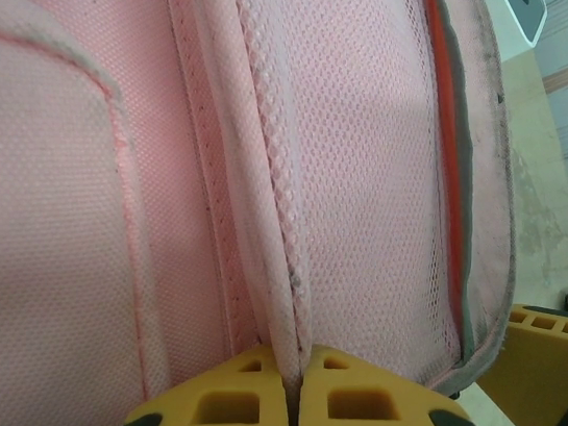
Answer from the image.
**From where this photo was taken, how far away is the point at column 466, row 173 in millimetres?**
129 millimeters

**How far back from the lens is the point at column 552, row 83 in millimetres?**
621 millimeters

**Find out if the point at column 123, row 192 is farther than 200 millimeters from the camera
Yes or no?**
No

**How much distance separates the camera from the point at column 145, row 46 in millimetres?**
87 millimeters

